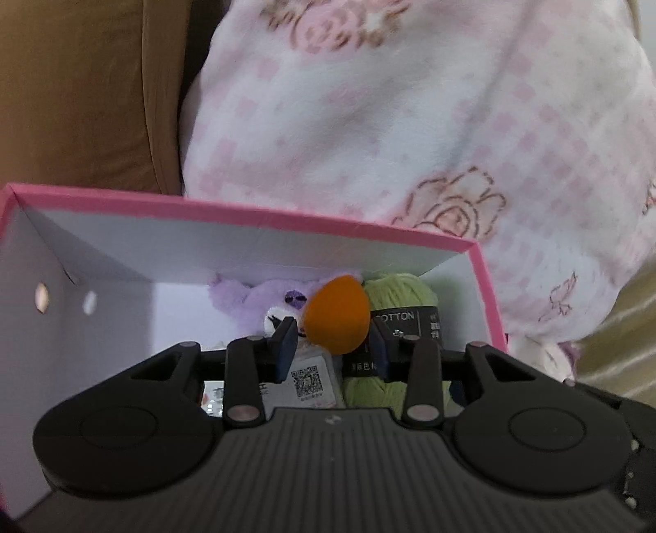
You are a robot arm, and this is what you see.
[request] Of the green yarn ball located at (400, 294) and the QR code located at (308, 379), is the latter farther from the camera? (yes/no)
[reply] No
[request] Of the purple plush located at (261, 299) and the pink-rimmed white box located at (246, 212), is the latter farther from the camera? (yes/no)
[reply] No
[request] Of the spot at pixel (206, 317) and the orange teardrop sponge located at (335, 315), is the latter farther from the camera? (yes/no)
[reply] No
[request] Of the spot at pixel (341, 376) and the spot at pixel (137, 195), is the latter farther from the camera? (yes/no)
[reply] No
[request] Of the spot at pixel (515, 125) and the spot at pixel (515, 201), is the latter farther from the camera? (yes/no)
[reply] Yes
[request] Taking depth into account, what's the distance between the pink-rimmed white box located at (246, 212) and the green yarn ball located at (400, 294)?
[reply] The pink-rimmed white box located at (246, 212) and the green yarn ball located at (400, 294) are 11.3 centimeters apart.
